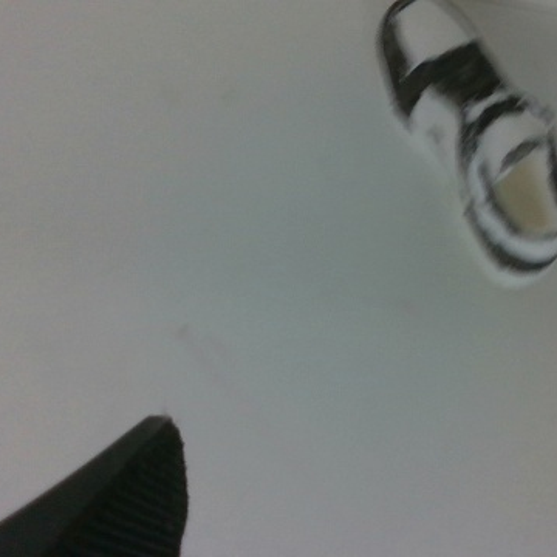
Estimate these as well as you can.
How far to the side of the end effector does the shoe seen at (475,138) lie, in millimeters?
right by 49 millimeters

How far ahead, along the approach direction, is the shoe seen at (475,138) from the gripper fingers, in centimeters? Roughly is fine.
25 centimeters

